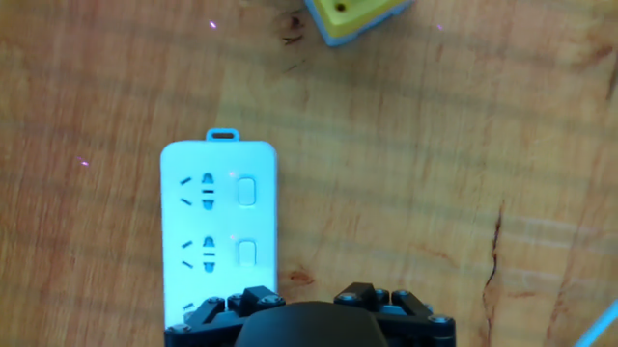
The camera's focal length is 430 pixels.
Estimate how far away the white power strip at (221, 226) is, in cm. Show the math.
True size ~ 7.5 cm
Edge pixels: (162, 228), (276, 225)
Size in pixels = sqrt((276 - 162)**2 + (228 - 225)**2) = 114 px
Distance = focal length * true size / size in pixels = 430 * 7.5 / 114 = 28.3 cm
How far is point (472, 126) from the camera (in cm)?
31.5
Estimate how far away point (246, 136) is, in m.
0.31
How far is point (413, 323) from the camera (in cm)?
13.5
